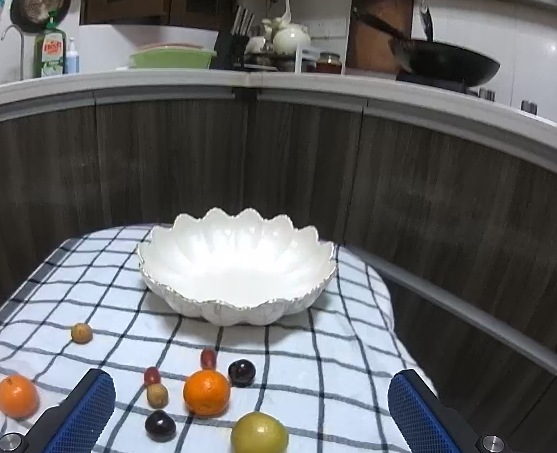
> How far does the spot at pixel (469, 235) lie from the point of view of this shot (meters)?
0.572
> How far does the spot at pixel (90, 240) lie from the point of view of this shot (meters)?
0.582
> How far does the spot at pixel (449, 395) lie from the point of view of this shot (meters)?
0.632
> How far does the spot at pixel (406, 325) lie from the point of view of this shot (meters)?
0.700
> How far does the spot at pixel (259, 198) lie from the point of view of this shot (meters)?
0.991
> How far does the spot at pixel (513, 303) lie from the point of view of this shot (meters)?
0.517
